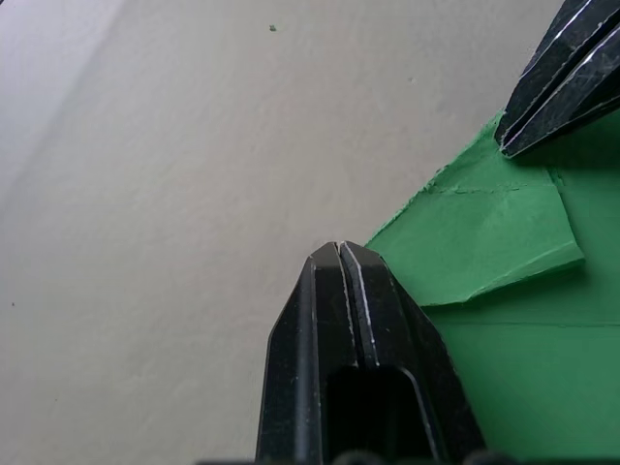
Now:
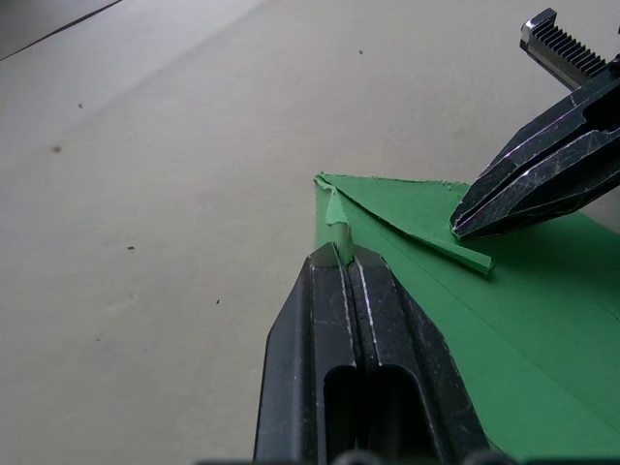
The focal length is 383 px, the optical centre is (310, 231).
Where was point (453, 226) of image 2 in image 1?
moved
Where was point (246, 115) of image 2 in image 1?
[141, 208]
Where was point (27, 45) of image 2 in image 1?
out of view
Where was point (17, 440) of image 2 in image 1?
out of view
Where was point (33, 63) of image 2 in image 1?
out of view
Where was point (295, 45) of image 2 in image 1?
[174, 56]
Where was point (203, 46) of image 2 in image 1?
[52, 114]
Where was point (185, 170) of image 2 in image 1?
[86, 341]
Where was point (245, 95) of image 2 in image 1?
[130, 173]
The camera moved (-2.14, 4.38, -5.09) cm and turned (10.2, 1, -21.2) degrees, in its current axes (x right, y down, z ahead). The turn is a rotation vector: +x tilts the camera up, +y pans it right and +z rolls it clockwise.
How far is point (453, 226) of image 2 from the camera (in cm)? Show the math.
In image 1: it moved, so can't triangulate
Depth ~ 13.4 cm
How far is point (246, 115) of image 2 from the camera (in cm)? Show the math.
In image 1: (141, 208)
Lens distortion: small
Without the rotation = (141, 208) rotated by (-10.2, -1, 21.2) degrees = (142, 214)
Parallax in x = 142 - 246 = -104 px
Pixels from centre = 142 - 310 = -168 px
Depth = (focal length * move right - pixels from centre * move ahead) / parallax = (383 * (-2.14) - (-168) * (-5.09)) / (-104) = (-819.62 - 855.12) / (-104) = -1674.74 / (-104) = 16.1 cm
